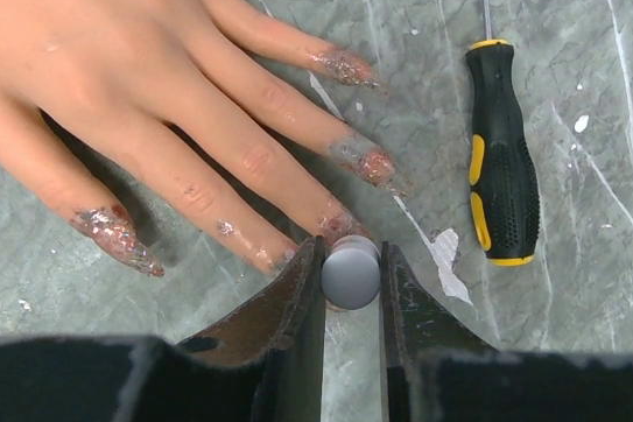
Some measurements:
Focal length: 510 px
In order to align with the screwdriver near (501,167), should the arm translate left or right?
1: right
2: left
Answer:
1
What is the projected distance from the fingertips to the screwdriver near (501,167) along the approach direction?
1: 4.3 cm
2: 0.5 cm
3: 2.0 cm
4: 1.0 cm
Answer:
1
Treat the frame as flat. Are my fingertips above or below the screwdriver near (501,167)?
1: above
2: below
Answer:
2
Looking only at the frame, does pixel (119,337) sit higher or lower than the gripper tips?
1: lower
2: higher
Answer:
1
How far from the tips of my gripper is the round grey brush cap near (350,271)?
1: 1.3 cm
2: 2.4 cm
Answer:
2
